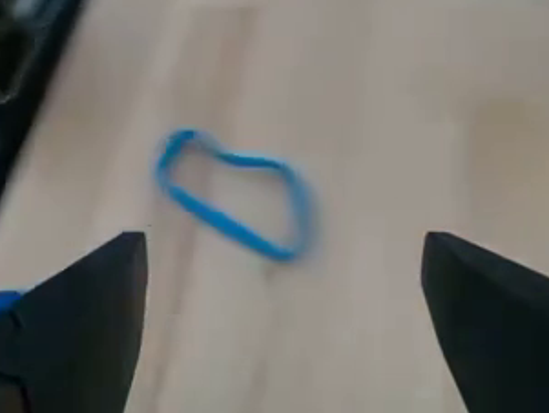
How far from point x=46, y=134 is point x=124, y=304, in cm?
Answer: 19.8
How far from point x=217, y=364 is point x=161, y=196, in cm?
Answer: 7.2
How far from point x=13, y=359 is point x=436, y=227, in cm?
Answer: 18.0
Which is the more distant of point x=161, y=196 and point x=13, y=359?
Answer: point x=161, y=196
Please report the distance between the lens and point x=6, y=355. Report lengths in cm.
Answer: 6.2
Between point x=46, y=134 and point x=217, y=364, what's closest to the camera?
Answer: point x=217, y=364
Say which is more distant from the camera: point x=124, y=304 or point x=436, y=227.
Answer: point x=436, y=227
